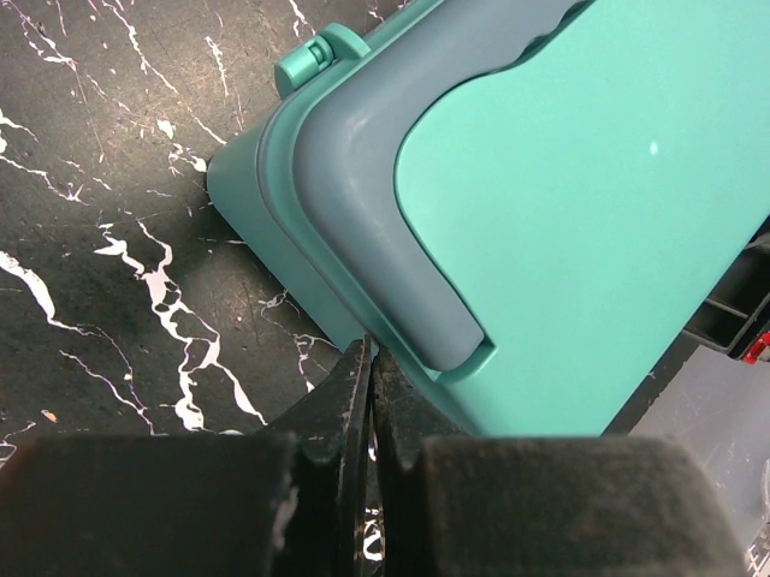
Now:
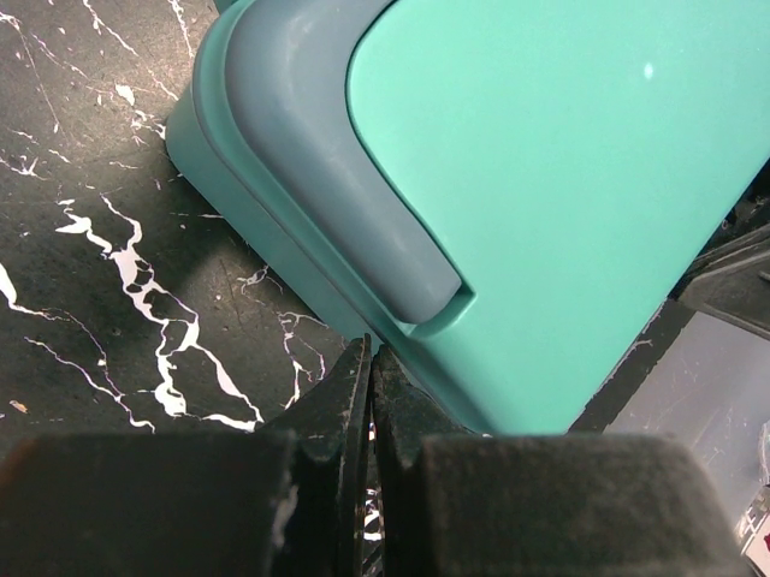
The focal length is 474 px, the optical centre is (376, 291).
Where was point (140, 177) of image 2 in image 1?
[173, 204]
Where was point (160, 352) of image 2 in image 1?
[182, 369]
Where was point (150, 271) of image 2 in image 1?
[178, 292]
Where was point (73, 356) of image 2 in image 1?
[102, 369]
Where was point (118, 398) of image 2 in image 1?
[141, 411]
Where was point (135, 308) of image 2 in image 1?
[162, 326]
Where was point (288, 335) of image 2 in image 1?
[302, 357]
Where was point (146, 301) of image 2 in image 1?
[172, 320]
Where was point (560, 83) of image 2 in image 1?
[568, 147]
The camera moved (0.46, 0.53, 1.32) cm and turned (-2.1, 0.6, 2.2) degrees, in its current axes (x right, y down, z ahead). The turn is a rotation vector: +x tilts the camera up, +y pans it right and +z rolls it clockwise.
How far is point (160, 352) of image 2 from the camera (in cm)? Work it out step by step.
Match in image 1: (182, 369)
Lens distortion: small
Without the rotation = (182, 369) rotated by (2.1, -0.6, -2.2) degrees = (180, 359)
Disparity in x = 180 - 160 = 20 px
Pixels from centre = 180 - 376 = -196 px
Depth = (focal length · move right - pixels from centre · move ahead) / disparity = (474 · 0.46 - (-196) · 1.32) / 20 = (218.04 - (-258.72)) / 20 = 476.76 / 20 = 23.8 cm
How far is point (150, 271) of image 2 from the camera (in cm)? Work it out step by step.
Match in image 1: (178, 292)
Lens distortion: small
Without the rotation = (178, 292) rotated by (2.1, -0.6, -2.2) degrees = (172, 282)
Disparity in x = 172 - 150 = 22 px
Pixels from centre = 172 - 376 = -204 px
Depth = (focal length · move right - pixels from centre · move ahead) / disparity = (474 · 0.46 - (-204) · 1.32) / 22 = (218.04 - (-269.28)) / 22 = 487.32 / 22 = 22.2 cm
